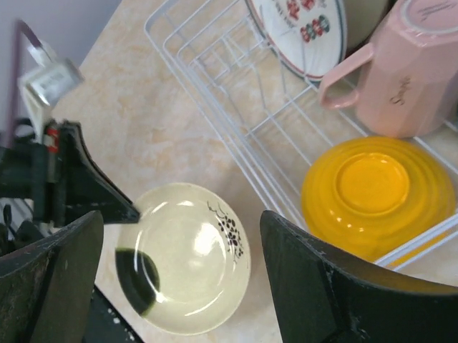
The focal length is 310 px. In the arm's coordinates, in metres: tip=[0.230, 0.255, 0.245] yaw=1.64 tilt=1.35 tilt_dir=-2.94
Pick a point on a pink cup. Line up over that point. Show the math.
Pink cup: at (421, 58)
Spot straight below the gripper: (290, 273)
Offset right in the picture ≈ 0.138 m
Offset up in the picture ≈ 0.124 m
Picture right, in the arm's axes = (cos(yaw), sin(yaw)) = (cos(1.64), sin(1.64)) = (-0.069, 0.998)
Picture up, in the arm's axes = (-sin(yaw), cos(yaw)) = (-0.998, -0.069)
Move = offset right · picture right + offset up · picture up = 0.138 · (-0.069, 0.998) + 0.124 · (-0.998, -0.069) = (-0.133, 0.129) m
Target = tip + move = (0.230, 0.255) + (-0.133, 0.129) = (0.097, 0.384) m
Length of the move = √((-0.133)² + 0.129²) = 0.185 m
Already lined up (within 0.02 m)? 0.185 ≥ 0.02, so no
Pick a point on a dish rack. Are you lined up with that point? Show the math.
Dish rack: at (275, 128)
Spot straight below the gripper: (290, 273)
Offset right in the picture ≈ 0.006 m (measured in the arm's xy plane; from this camera angle, the point appears left of the landing spot)
Offset up in the picture ≈ 0.179 m
Picture right, in the arm's axes = (cos(yaw), sin(yaw)) = (cos(1.64), sin(1.64)) = (-0.069, 0.998)
Picture up, in the arm's axes = (-sin(yaw), cos(yaw)) = (-0.998, -0.069)
Move = offset right · picture right + offset up · picture up = 0.006 · (-0.069, 0.998) + 0.179 · (-0.998, -0.069) = (-0.179, -0.006) m
Target = tip + move = (0.230, 0.255) + (-0.179, -0.006) = (0.051, 0.249) m
Length of the move = √((-0.179)² + (-0.006)²) = 0.179 m
Lined up (within 0.02 m)? 0.179 ≥ 0.02, so no
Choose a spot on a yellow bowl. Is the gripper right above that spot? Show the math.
Yellow bowl: at (378, 196)
Spot straight below the gripper: (290, 273)
Offset right in the picture ≈ 0.093 m
Offset up in the picture ≈ 0.046 m
Picture right, in the arm's axes = (cos(yaw), sin(yaw)) = (cos(1.64), sin(1.64)) = (-0.069, 0.998)
Picture up, in the arm's axes = (-sin(yaw), cos(yaw)) = (-0.998, -0.069)
Move = offset right · picture right + offset up · picture up = 0.093 · (-0.069, 0.998) + 0.046 · (-0.998, -0.069) = (-0.052, 0.090) m
Target = tip + move = (0.230, 0.255) + (-0.052, 0.090) = (0.178, 0.345) m
Length of the move = √((-0.052)² + 0.090²) = 0.104 m
Lined up (within 0.02 m)? 0.104 ≥ 0.02, so no
